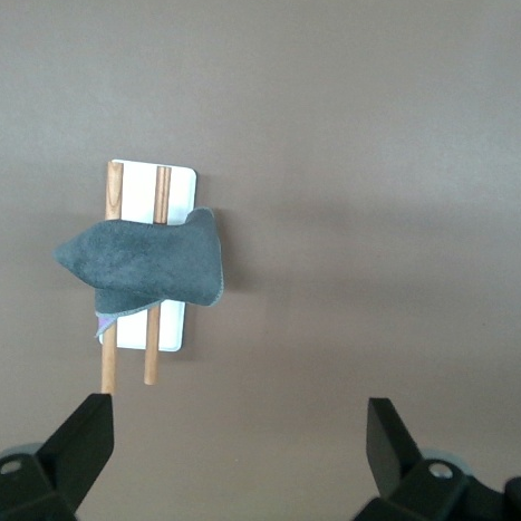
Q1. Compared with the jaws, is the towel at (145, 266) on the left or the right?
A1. Left!

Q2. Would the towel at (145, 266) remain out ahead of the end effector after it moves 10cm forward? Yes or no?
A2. yes

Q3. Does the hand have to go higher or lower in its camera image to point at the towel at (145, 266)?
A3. The gripper should go up.

